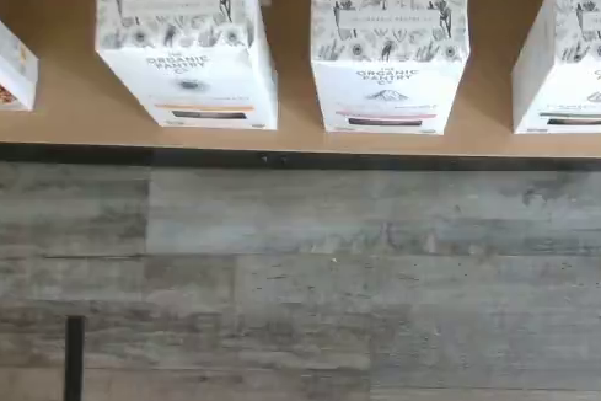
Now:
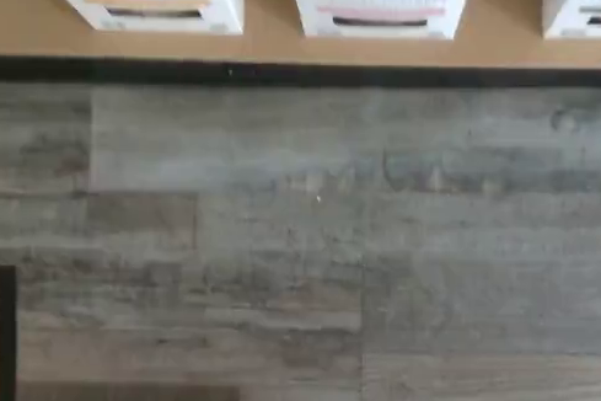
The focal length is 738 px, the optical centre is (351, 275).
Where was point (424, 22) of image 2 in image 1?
[419, 123]
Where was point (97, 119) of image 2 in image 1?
[154, 196]
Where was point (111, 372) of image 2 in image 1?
out of view
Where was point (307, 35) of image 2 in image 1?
[328, 130]
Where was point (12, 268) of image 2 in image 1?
[80, 318]
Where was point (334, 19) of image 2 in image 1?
[349, 120]
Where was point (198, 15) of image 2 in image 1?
[243, 117]
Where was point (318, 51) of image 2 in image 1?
[336, 142]
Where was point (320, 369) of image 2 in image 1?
out of view
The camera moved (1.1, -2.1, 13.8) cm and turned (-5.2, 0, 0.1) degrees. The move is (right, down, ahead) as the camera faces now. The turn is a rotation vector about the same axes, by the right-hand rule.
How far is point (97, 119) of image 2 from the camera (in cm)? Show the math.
Same point in image 1: (154, 196)
Lens distortion: small
Without the rotation = (154, 196) rotated by (5.2, 0, -0.1) degrees = (151, 128)
Shift in x = 151 - 97 = 54 px
Pixels from centre = 151 - 351 = -200 px
Depth = (focal length * move right - pixels from centre * move ahead) / shift = (738 * 1.1 - (-200) * 13.8) / 54 = (811.8 - (-2760)) / 54 = 3571.8 / 54 = 66.1 cm
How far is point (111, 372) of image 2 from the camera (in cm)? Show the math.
Same point in image 1: out of view, so can't triangulate
Estimated depth ≈ 65.9 cm
